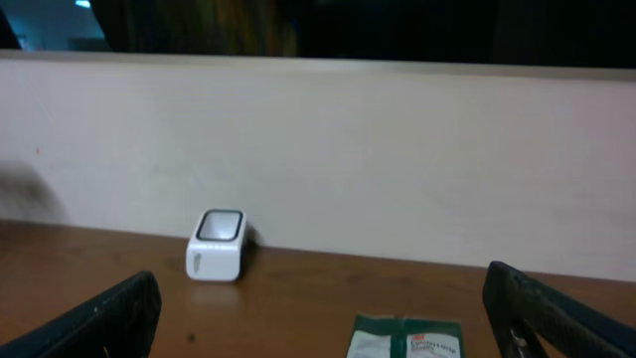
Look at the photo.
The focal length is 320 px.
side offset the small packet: Right: 3.6 in
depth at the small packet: 16.1 in
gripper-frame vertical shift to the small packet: Down: 11.2 in
